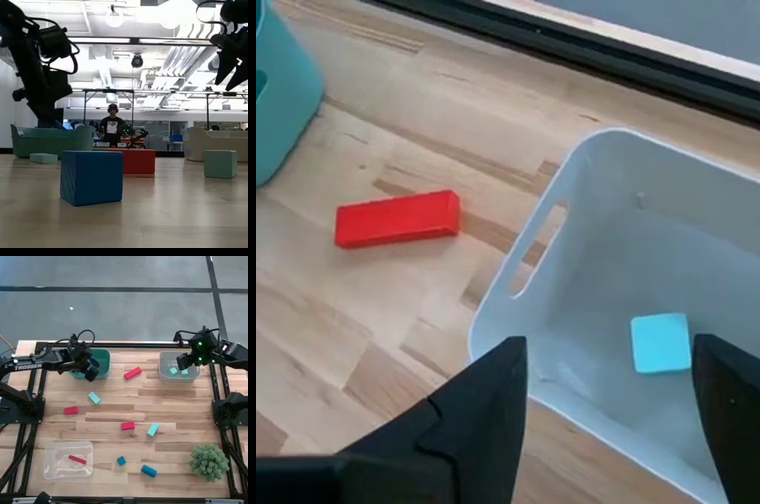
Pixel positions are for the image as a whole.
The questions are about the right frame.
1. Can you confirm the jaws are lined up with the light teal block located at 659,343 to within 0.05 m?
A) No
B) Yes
A) No
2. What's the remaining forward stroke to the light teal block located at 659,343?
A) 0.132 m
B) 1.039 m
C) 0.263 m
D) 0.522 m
A) 0.132 m
